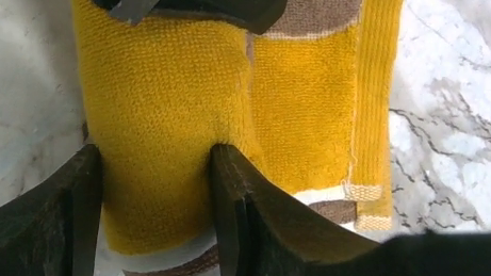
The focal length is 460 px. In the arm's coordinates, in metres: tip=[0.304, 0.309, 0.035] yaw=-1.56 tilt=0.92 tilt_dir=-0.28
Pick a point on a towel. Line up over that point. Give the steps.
Towel: at (194, 85)
Where the gripper would land: (159, 153)
Gap right in the image ~ 0.004 m
Gap up in the image ~ 0.022 m
Image right, in the arm's axes = (cos(yaw), sin(yaw)) = (cos(-1.56), sin(-1.56)) = (0.011, -1.000)
Image up, in the arm's axes = (-sin(yaw), cos(yaw)) = (1.000, 0.011)
Move = gap right * image right + gap up * image up = 0.004 * (0.011, -1.000) + 0.022 * (1.000, 0.011) = (0.022, -0.004) m
New position = tip + move = (0.304, 0.309) + (0.022, -0.004) = (0.326, 0.305) m
Distance to move = sqrt(0.022**2 + (-0.004)**2) = 0.022 m
Already lined up (within 0.02 m)? 0.022 >= 0.02, so no
